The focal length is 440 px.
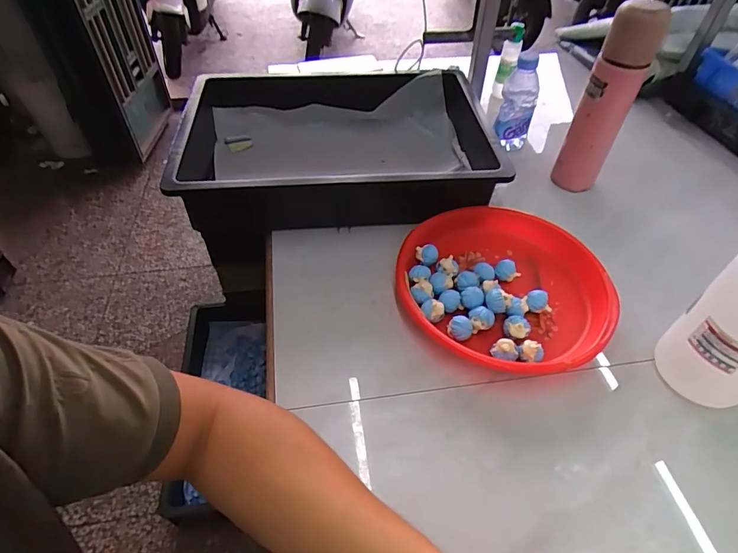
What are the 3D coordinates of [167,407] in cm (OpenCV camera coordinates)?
(-15.7, 10.2, 34.1)

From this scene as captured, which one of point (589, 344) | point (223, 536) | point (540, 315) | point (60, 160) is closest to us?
point (589, 344)

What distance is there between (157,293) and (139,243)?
0.280m

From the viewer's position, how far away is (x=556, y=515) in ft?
1.276

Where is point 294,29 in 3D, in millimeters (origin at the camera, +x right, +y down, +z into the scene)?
(-440, -1456, 2584)

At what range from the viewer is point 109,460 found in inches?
11.74

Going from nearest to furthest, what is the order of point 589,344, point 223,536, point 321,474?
point 321,474
point 589,344
point 223,536

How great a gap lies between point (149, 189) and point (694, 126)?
176.0 centimetres

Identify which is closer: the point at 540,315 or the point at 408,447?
the point at 408,447

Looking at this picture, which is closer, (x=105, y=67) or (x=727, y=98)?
(x=727, y=98)

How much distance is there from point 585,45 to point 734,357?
34.90 inches

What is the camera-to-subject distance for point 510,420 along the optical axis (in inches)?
17.58

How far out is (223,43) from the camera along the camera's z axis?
8.049 ft

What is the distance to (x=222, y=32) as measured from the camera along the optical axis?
249.1cm

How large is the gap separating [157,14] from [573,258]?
2.186 meters

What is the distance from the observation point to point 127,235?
1610 mm

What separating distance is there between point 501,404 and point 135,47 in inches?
75.18

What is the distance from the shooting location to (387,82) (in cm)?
73.2

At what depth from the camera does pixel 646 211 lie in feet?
2.215

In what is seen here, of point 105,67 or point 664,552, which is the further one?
point 105,67

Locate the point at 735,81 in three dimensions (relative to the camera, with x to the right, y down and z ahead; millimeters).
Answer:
(608, -324, 729)

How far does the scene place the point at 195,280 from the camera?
4.872ft

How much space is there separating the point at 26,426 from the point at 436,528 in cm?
31.4
